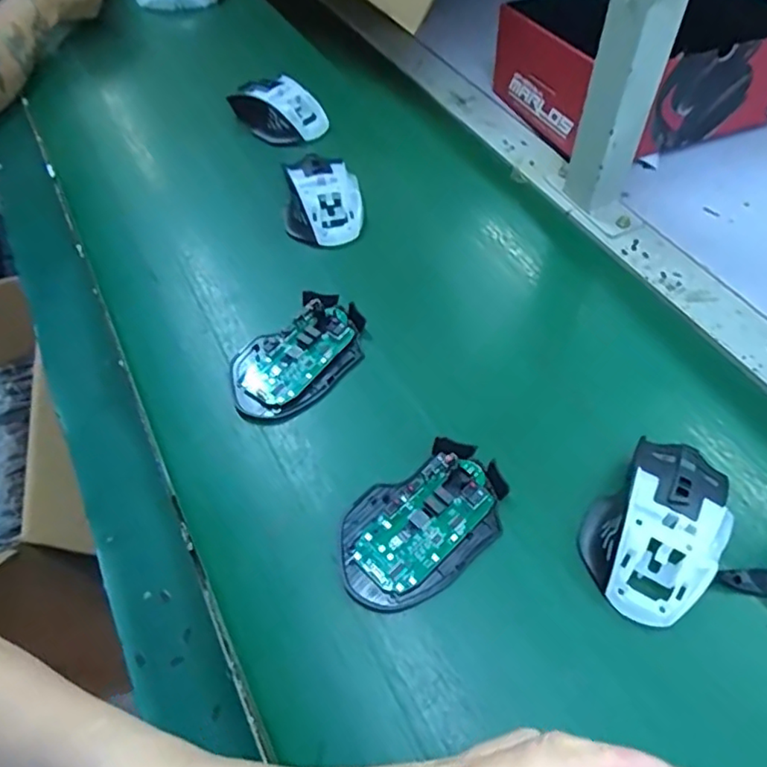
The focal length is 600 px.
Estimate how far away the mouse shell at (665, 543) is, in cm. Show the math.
Edge pixels: (709, 464), (609, 603)
Physical span ≈ 10.1 cm
Span in the image = √((709 − 609)² + (603 − 464)²) = 171 px
Depth = focal length × physical span ÷ span in the image = 600 × 10.1 ÷ 171 = 35.4 cm
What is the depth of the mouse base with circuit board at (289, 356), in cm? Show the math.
Edge pixels: (239, 413), (355, 305)
Physical span ≈ 11.7 cm
Span in the image = √((355 − 239)² + (413 − 305)²) = 158 px
Depth = focal length × physical span ÷ span in the image = 600 × 11.7 ÷ 158 = 44.4 cm
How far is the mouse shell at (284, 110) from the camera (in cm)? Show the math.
Edge pixels: (251, 81), (310, 142)
Physical span ≈ 8.7 cm
Span in the image = √((310 − 251)² + (142 − 81)²) = 85 px
Depth = focal length × physical span ÷ span in the image = 600 × 8.7 ÷ 85 = 61.4 cm
